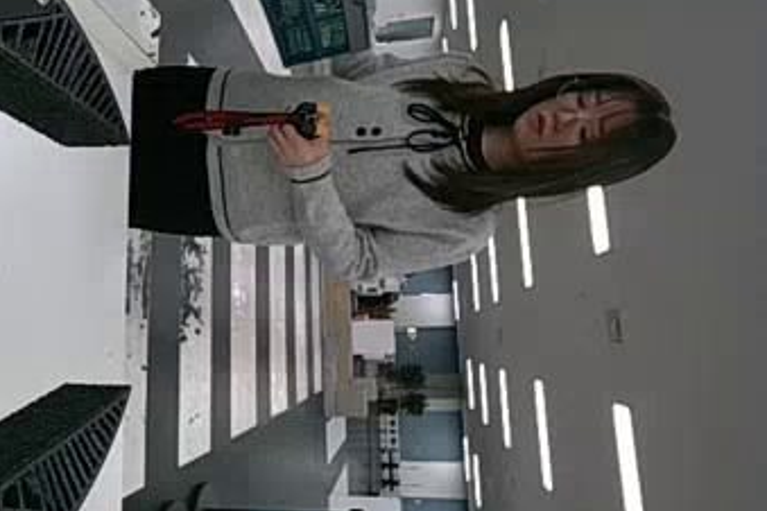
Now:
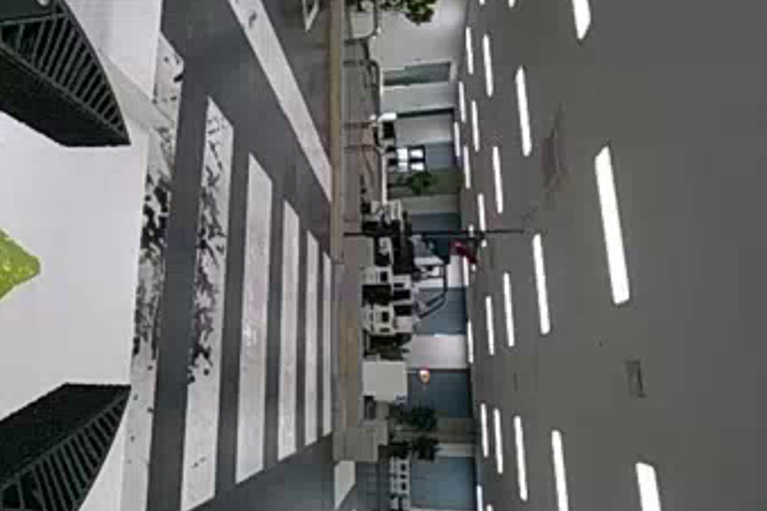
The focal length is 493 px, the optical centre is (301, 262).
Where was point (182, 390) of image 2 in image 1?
[174, 348]
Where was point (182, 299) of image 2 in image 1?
[170, 259]
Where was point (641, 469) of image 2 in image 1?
[617, 410]
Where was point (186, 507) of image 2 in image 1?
[184, 460]
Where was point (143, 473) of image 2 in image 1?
[141, 429]
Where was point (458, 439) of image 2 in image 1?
[445, 394]
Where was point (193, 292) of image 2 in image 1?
[181, 253]
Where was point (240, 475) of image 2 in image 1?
[235, 431]
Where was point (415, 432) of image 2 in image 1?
[403, 390]
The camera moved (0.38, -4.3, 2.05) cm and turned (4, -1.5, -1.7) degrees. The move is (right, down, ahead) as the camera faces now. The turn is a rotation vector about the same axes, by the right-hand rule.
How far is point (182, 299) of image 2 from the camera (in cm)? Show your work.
Match in image 1: (170, 259)
Lens distortion: small
Corrected for the turn = (170, 259) rotated by (-4, 1.5, 1.7) degrees = (183, 290)
Disparity in y = 290 - 299 = -9 px, too small to triangulate
Depth by eye: about 246.5 cm
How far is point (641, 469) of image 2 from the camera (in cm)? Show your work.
Match in image 1: (617, 410)
Lens distortion: small
Corrected for the turn = (617, 410) rotated by (-4, 1.5, 1.7) degrees = (638, 461)
Disparity in y = 461 - 469 = -8 px, too small to triangulate
Depth by eye: about 348.8 cm
